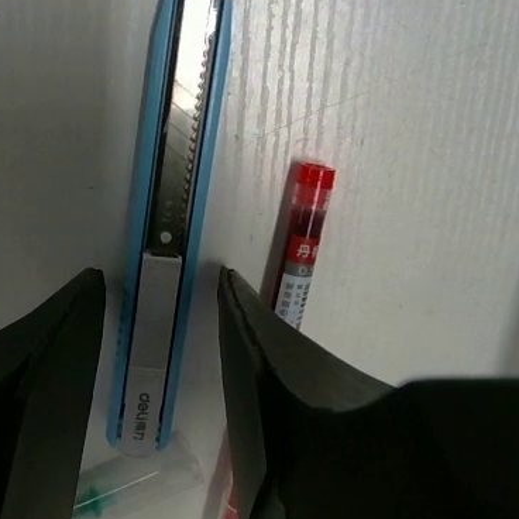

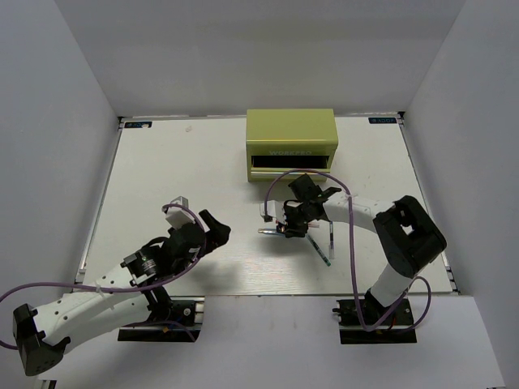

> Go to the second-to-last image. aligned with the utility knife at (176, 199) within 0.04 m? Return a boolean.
true
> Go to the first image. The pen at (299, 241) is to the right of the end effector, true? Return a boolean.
true
